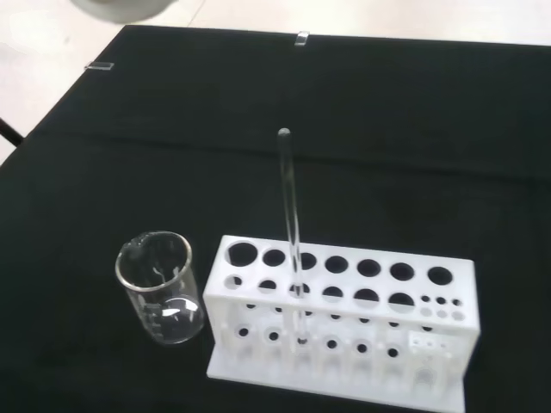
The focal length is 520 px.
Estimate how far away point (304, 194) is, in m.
0.663
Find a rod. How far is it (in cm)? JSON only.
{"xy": [292, 224], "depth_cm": 40.1}
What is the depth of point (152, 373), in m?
0.501
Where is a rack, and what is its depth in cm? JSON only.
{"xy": [340, 323], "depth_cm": 52.0}
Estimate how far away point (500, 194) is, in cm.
64.4
